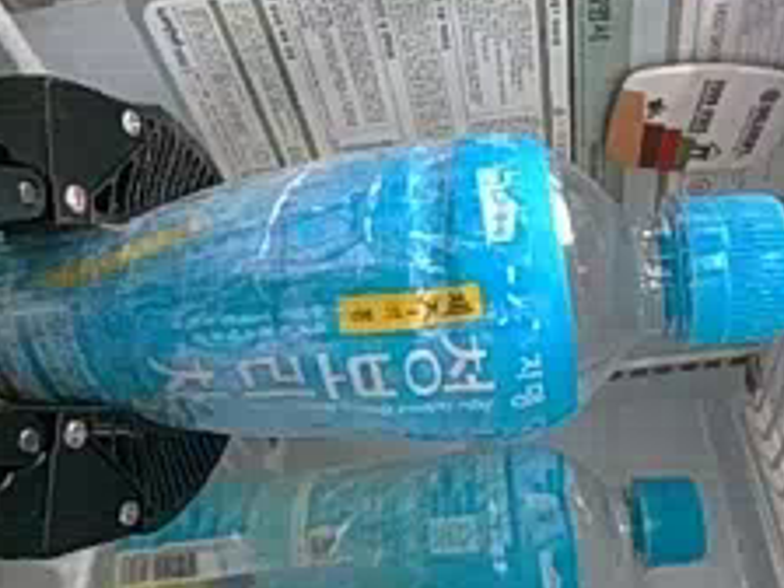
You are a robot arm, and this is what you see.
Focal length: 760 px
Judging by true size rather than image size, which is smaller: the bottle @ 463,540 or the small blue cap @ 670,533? the small blue cap
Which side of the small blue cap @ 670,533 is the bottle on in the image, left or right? left
